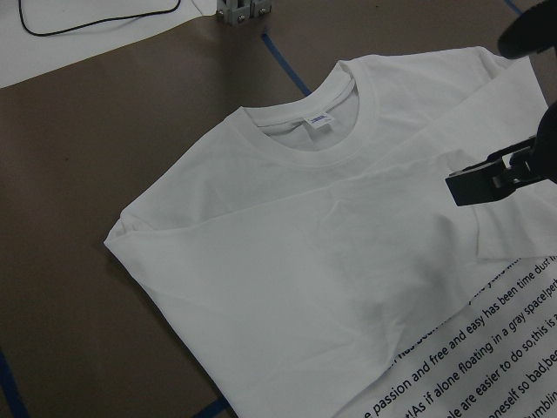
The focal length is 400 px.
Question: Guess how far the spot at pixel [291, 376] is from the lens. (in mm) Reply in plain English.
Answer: The range from the camera to the spot at pixel [291, 376] is 355 millimetres.

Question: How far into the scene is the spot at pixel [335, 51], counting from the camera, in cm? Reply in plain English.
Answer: The estimated depth of the spot at pixel [335, 51] from the camera is 53.4 centimetres.

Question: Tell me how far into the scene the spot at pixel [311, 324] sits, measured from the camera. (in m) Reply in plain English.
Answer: Relative to the camera, the spot at pixel [311, 324] sits at a depth of 0.376 metres.

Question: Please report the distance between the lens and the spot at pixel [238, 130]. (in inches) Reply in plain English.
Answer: The camera sees the spot at pixel [238, 130] at a depth of 18.0 inches.

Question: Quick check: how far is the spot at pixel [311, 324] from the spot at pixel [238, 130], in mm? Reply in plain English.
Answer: The distance of the spot at pixel [311, 324] from the spot at pixel [238, 130] is about 226 millimetres.

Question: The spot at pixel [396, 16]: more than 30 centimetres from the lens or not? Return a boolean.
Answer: True

